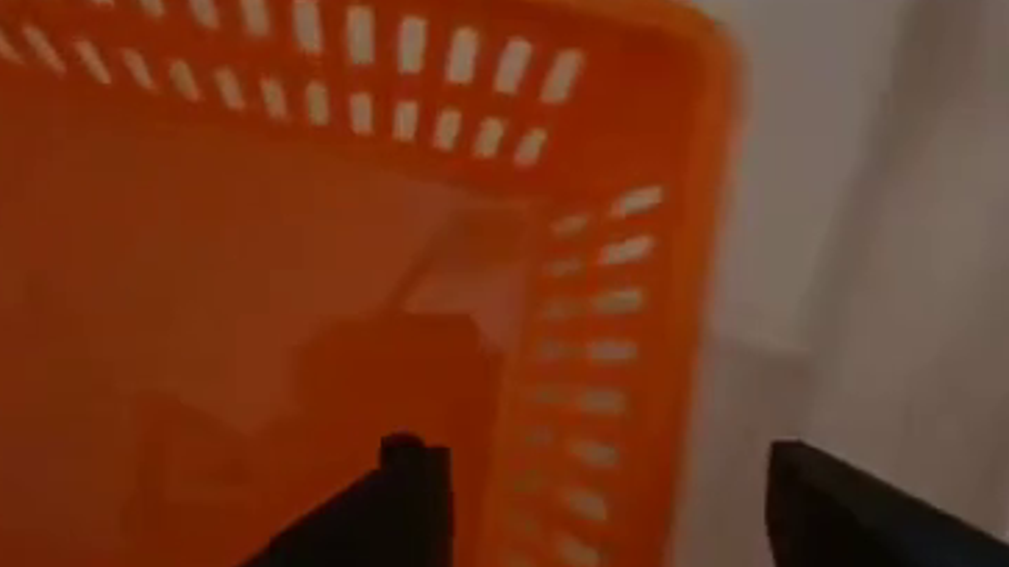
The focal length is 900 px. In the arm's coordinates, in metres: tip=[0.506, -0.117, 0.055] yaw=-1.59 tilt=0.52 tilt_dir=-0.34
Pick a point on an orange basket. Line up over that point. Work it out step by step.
Orange basket: at (176, 184)
Going straight down, the gripper lands at: (626, 491)
Error right in the image ≈ -0.066 m
Error up in the image ≈ 0.051 m
Image right, in the arm's axes = (cos(yaw), sin(yaw)) = (cos(-1.59), sin(-1.59)) = (-0.019, -1.000)
Image up, in the arm's axes = (-sin(yaw), cos(yaw)) = (1.000, -0.019)
Move = error right × image right + error up × image up = -0.066 × (-0.019, -1.000) + 0.051 × (1.000, -0.019) = (0.052, 0.065) m
New position = tip + move = (0.506, -0.117) + (0.052, 0.065) = (0.558, -0.052) m
Length of the move = √(0.052² + 0.065²) = 0.083 m
Lined up before moving (within 0.02 m)? 0.083 ≥ 0.02, so no
